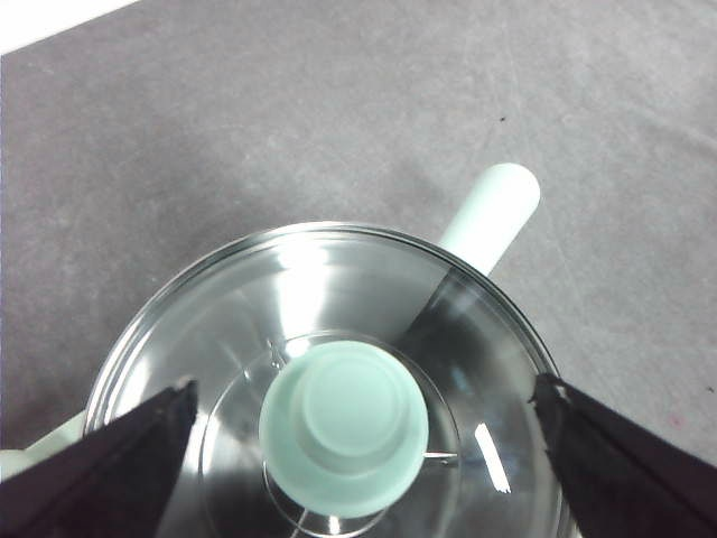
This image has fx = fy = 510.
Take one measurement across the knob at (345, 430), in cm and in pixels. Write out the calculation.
Physical size ≈ 4.9 cm
Edge pixels: (259, 430), (428, 430)
Apparent size = 428 - 259 = 169 px
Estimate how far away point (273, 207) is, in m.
0.371
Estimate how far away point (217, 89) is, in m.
0.415
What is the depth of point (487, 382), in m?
0.200
